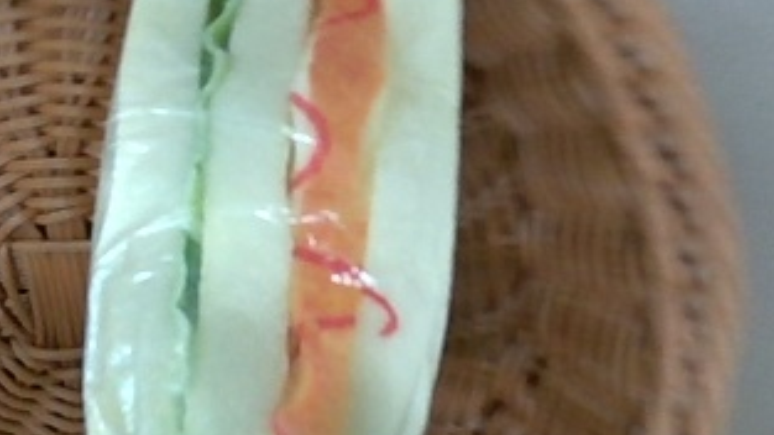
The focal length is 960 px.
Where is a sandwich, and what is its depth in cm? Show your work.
Position in the image: (283, 302)
Edges: (91, 272), (449, 294)
Apparent size = sqrt((449 - 91)^2 + (294 - 272)^2) = 359 px
True size ≈ 4.9 cm
Distance from the camera = focal length * true size / apparent size = 960 * 4.9 / 359 = 13.1 cm
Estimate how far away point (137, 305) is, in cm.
12.9
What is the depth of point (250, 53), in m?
0.139
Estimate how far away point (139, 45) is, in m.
0.140
